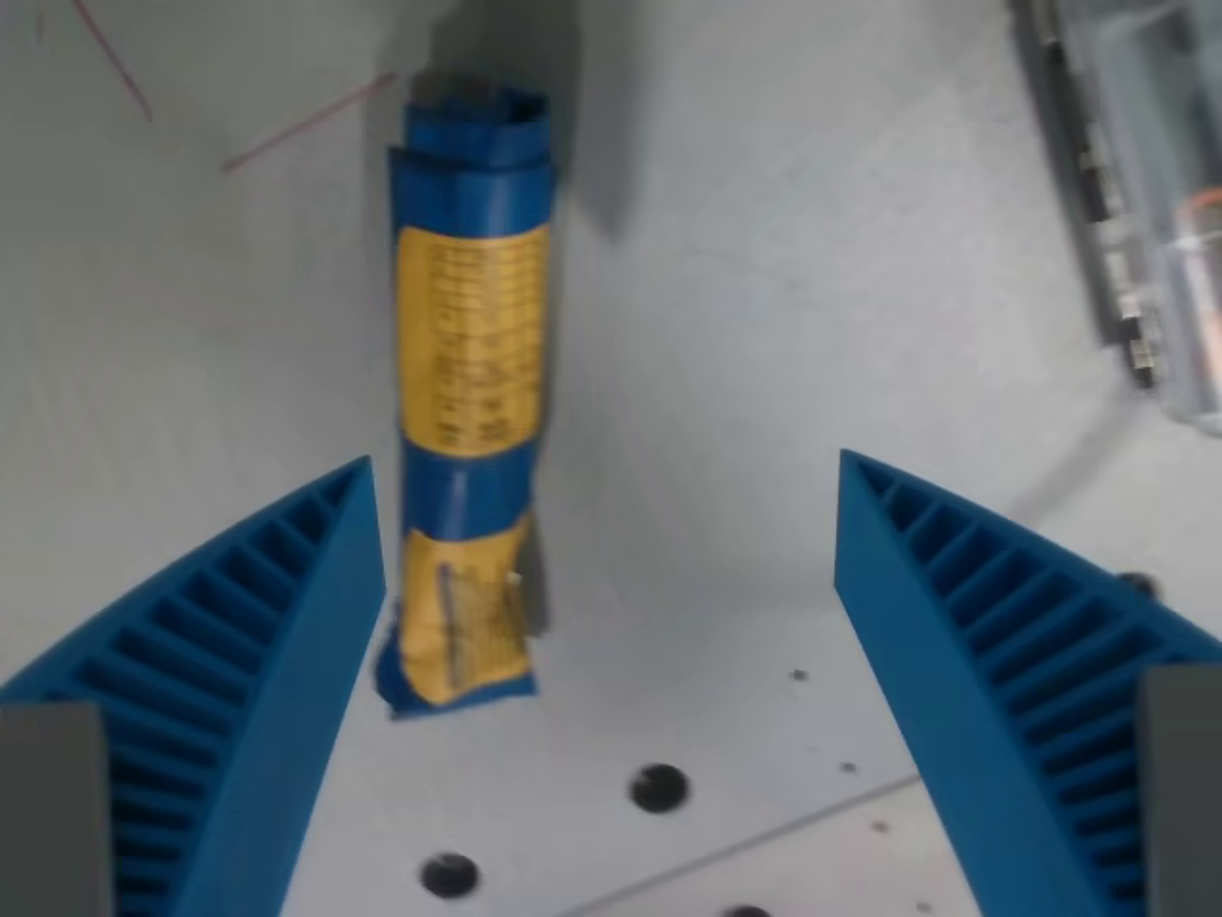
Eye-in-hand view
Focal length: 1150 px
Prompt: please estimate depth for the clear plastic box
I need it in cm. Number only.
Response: 24.3

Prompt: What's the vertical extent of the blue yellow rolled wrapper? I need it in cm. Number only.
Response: 3.7

